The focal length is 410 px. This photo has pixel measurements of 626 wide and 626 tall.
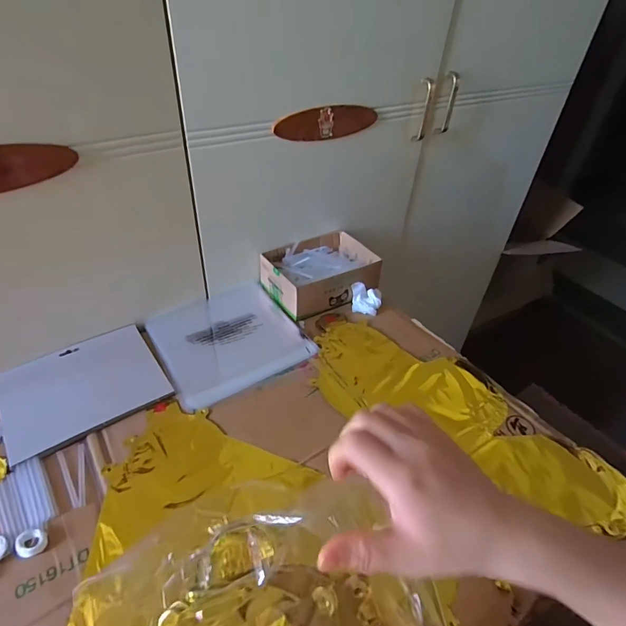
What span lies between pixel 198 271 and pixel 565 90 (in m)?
0.997

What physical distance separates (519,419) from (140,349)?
561mm

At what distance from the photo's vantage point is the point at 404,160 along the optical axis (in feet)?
2.618

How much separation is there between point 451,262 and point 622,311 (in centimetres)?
143.5

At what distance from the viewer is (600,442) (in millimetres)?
856

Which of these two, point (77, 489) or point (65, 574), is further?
point (77, 489)

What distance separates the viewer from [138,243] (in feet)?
2.176

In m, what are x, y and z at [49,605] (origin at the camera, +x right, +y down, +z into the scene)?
(-0.242, 0.268, 0.373)

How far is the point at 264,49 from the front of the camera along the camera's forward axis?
0.673 meters

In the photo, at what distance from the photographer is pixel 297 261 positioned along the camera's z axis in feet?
2.406

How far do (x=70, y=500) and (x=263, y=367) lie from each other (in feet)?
0.912

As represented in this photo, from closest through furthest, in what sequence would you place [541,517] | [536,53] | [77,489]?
[541,517], [77,489], [536,53]

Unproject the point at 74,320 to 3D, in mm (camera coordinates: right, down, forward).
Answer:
(-357, 11, 608)

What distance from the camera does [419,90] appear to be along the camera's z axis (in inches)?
28.03

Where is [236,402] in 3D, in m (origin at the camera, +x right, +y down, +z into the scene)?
(-0.104, 0.122, 0.556)

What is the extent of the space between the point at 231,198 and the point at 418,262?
85.5 centimetres

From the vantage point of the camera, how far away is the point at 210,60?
0.672 metres

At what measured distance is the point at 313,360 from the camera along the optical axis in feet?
2.057

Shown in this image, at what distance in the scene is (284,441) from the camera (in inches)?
20.17

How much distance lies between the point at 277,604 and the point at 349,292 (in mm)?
531

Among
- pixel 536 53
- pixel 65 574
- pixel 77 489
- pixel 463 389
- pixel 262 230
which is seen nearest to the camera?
pixel 65 574

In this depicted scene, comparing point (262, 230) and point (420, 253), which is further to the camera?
point (420, 253)
